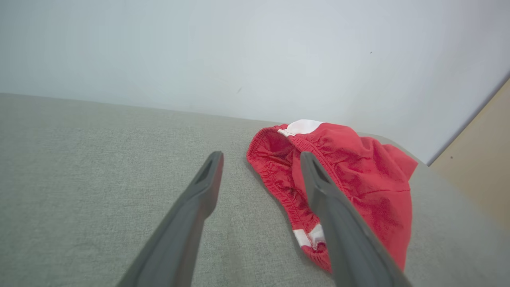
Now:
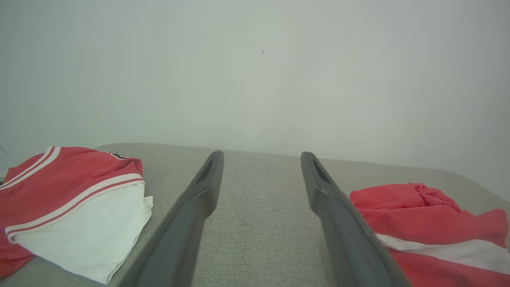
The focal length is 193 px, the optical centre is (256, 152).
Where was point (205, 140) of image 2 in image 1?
[96, 89]
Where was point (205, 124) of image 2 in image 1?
[92, 65]
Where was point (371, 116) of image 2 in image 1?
[314, 75]
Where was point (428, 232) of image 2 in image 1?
hidden
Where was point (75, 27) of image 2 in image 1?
out of view
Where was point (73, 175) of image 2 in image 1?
out of view
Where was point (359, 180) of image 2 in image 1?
hidden
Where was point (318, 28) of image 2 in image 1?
out of view
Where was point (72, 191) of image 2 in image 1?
out of view
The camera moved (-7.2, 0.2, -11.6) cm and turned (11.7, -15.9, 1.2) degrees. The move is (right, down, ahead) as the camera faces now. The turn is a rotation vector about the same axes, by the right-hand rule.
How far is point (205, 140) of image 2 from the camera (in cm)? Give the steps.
Same point in image 1: (96, 89)
Lens distortion: too large to triangulate
Depth ≈ 67.7 cm
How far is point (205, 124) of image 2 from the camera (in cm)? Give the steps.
Same point in image 1: (92, 65)
Lens distortion: too large to triangulate
Depth ≈ 65.5 cm
